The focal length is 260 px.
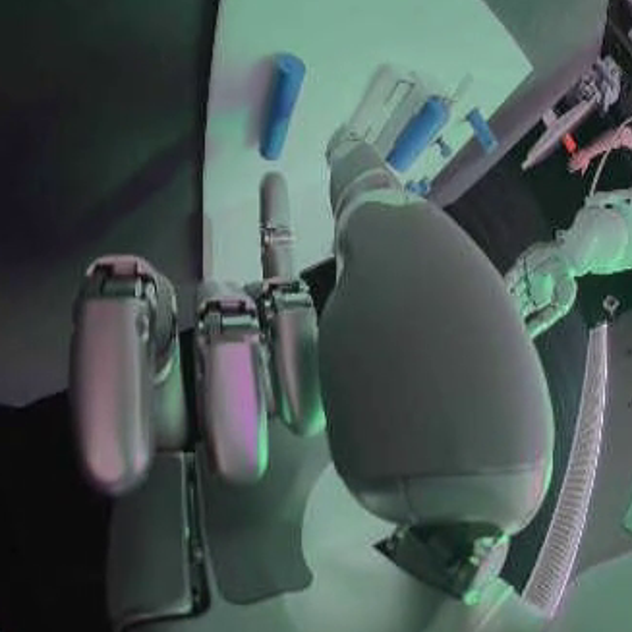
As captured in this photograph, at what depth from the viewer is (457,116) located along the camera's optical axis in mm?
220

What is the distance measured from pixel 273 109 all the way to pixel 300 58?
0.084ft

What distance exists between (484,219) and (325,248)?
144.5 cm

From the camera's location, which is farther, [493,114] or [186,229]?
[493,114]

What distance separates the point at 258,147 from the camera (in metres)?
0.146

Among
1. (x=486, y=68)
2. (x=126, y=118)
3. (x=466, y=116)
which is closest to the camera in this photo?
(x=126, y=118)

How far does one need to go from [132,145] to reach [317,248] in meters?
0.296

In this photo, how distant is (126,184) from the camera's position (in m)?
0.116

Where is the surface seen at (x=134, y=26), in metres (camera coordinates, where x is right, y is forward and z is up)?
(-0.069, 0.056, 0.080)

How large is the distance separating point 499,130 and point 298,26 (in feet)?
1.586

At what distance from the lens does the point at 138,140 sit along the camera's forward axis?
0.324 feet

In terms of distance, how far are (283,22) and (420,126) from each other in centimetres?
12.9

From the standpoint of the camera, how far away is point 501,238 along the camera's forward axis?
139.0 cm

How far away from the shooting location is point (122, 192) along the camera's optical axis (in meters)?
0.119

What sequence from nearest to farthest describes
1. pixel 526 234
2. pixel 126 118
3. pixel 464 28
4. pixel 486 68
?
pixel 126 118
pixel 464 28
pixel 486 68
pixel 526 234

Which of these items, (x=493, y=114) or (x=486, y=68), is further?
(x=493, y=114)

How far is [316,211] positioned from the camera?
0.270 metres

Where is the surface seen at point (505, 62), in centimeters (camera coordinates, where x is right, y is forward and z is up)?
(20.6, 17.5, 20.8)

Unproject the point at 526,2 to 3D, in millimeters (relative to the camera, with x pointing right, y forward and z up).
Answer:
(186, 107, 208)

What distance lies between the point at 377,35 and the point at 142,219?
6.90 inches

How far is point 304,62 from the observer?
0.352 ft

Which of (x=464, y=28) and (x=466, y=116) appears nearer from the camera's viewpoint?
(x=464, y=28)

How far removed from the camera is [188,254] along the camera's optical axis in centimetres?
21.6
